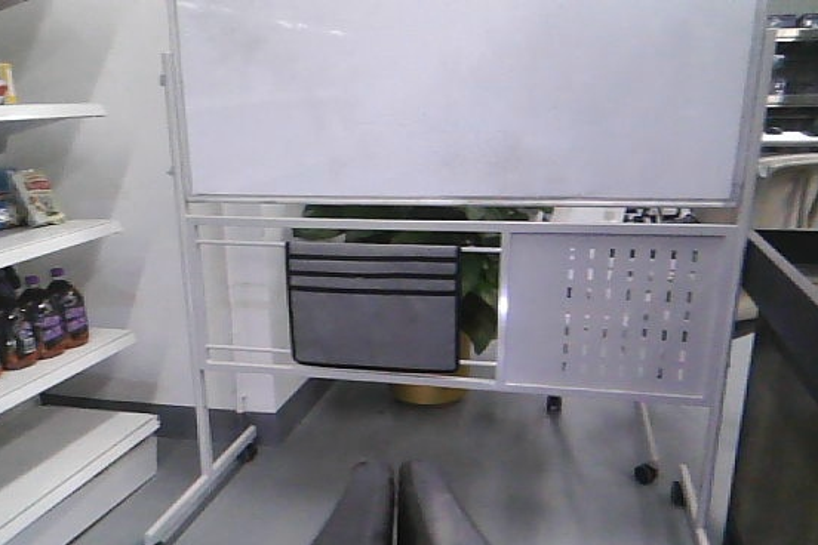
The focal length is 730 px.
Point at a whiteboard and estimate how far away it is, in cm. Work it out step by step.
Position in the image: (316, 99)
Opposite edges: (180, 102), (753, 102)
Size in pixels = 753 − 180 = 573 px
Physical size ≈ 116.6 cm
Depth = focal length × physical size ÷ size in pixels = 730 × 116.6 ÷ 573 = 148.5 cm
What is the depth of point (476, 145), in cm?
150.1
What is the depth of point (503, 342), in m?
1.619
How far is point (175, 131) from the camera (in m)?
1.629
